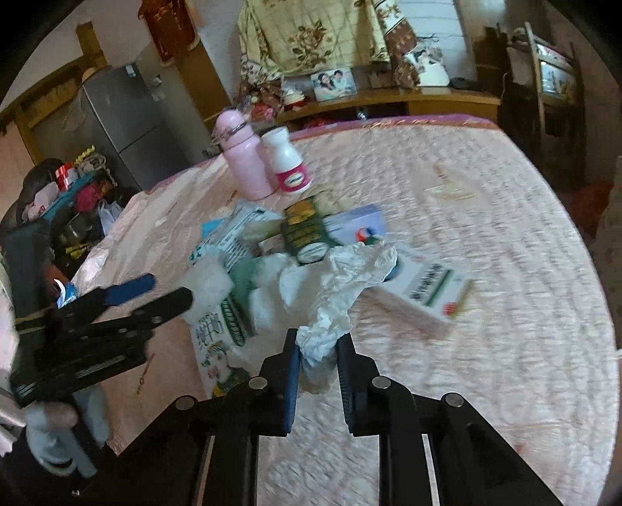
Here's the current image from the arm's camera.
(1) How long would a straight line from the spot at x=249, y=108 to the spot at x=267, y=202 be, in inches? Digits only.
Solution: 51.4
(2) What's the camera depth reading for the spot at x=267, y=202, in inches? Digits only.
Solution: 15.1
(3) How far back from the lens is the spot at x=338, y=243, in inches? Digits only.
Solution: 7.8
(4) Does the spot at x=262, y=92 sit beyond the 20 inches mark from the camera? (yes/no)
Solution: Yes.
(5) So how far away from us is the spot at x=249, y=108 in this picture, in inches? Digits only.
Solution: 47.9
